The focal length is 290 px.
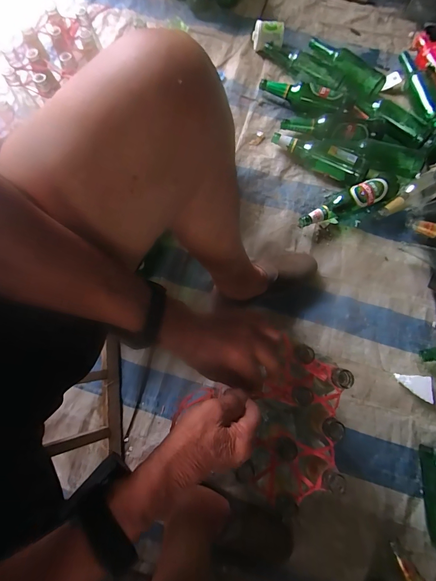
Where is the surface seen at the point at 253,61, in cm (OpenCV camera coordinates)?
(11.3, -73.4, 93.6)

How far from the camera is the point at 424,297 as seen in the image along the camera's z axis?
72.1cm

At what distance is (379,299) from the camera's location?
0.712m

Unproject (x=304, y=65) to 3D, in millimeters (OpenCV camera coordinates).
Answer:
(267, -692, 901)

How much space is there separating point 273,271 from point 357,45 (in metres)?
0.909

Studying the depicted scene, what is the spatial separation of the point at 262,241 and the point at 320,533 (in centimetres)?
63.3

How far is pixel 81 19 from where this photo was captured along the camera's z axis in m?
0.616

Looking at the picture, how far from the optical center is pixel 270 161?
32.25 inches

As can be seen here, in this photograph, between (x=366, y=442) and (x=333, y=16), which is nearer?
(x=366, y=442)

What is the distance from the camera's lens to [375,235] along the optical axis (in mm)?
760

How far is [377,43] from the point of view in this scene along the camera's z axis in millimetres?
980

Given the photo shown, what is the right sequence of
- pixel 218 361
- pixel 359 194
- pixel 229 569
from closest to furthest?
pixel 218 361 < pixel 229 569 < pixel 359 194

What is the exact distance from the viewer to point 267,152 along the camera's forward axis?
83.3cm

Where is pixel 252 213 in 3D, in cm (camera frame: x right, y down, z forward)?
(9.3, -20.5, 77.7)

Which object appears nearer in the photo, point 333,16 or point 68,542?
point 68,542

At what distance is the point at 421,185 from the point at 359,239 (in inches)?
8.88

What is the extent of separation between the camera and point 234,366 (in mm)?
343

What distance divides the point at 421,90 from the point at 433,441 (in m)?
0.944

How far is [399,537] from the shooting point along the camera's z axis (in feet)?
1.912

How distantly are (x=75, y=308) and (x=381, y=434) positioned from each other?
659 millimetres

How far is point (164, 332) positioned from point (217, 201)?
0.180 m

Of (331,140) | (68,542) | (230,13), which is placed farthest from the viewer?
(230,13)

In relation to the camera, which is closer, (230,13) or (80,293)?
(80,293)
